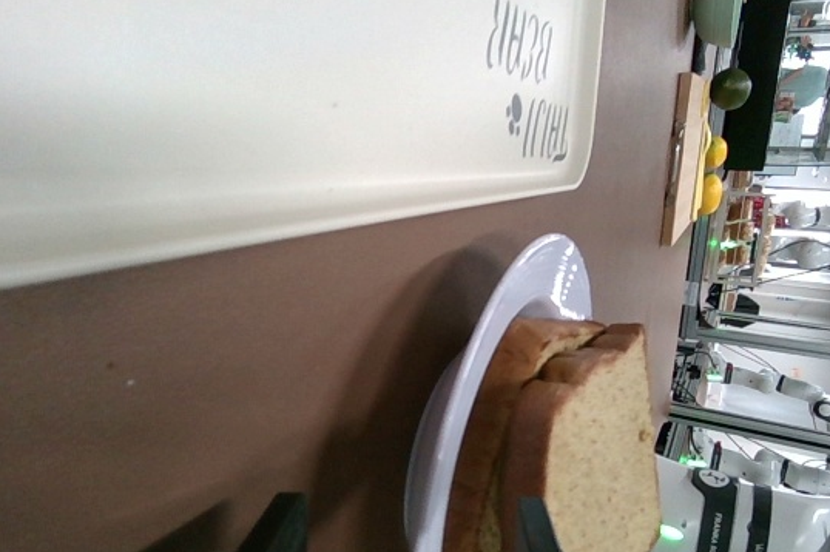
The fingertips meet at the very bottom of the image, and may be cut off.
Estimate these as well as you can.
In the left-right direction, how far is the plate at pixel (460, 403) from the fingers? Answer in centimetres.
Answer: right: 1.4 cm
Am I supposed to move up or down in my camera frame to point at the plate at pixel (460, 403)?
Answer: up
